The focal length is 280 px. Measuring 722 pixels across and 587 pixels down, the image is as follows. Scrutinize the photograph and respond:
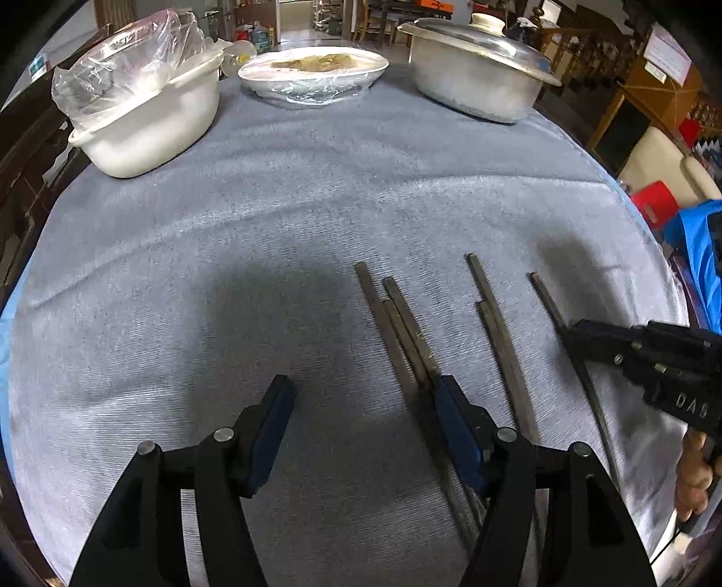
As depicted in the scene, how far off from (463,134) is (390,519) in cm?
32.4

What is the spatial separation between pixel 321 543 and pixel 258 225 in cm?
18.1

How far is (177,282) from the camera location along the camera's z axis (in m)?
0.141

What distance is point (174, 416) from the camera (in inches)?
4.34

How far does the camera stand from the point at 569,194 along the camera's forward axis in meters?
0.216

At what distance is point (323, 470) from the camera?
0.109 metres

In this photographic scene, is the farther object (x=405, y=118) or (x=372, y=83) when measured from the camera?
(x=372, y=83)

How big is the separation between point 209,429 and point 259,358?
45mm

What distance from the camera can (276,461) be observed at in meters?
0.109

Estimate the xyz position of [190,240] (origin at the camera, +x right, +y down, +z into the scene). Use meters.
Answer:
(-0.112, -0.045, 0.153)

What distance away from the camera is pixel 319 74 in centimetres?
22.4

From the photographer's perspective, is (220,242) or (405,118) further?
(405,118)

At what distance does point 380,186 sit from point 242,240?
10.1 cm

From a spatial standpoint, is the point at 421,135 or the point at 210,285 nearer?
the point at 210,285

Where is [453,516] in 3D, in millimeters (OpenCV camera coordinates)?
(45, 100, 101)

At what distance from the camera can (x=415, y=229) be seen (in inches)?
6.58

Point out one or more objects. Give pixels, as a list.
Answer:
- plastic bag (138, 63)
- lidded metal pot (479, 77)

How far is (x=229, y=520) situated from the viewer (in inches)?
1.80
